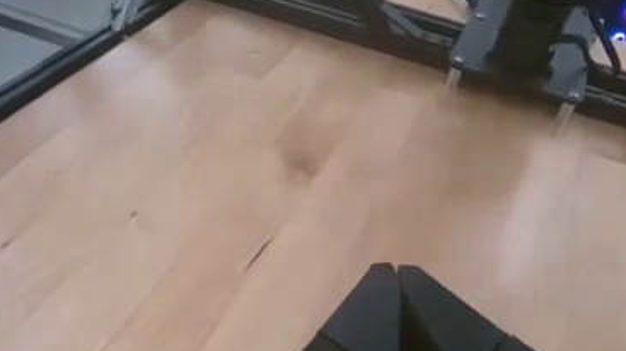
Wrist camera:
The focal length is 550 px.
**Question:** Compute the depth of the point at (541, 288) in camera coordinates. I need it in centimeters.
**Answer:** 34.8 centimeters.

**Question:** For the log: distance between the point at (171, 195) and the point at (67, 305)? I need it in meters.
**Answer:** 0.102 meters.

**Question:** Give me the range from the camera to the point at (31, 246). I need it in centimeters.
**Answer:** 34.1 centimeters.

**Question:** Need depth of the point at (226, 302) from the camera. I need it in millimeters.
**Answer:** 321 millimeters.

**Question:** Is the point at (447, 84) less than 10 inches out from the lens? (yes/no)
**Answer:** No.

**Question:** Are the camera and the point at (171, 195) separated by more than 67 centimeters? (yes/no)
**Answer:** No.

